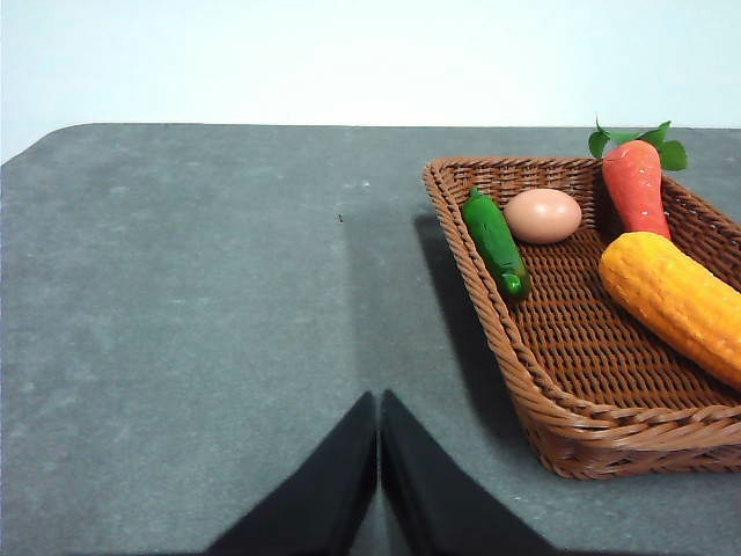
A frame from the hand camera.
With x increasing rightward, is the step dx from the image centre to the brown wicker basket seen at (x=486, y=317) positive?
Yes
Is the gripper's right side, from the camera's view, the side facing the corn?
Yes
